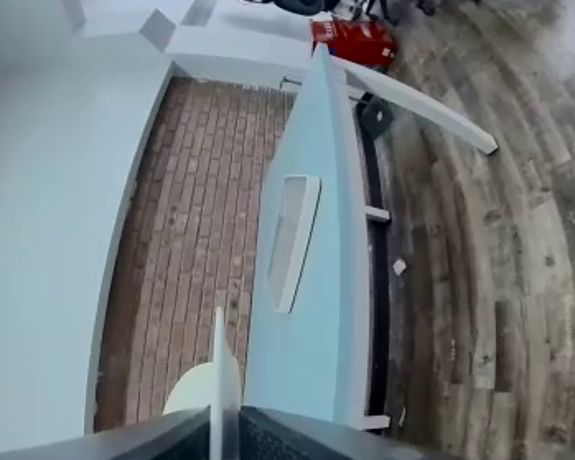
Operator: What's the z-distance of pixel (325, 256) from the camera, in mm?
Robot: 459 mm
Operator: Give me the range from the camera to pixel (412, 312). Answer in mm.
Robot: 1148 mm
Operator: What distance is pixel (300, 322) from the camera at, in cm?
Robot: 50.1 cm
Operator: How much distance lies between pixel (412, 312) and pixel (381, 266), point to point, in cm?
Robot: 32.7 cm
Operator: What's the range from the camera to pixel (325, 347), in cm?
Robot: 37.9 cm
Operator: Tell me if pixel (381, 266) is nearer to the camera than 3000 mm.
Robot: yes
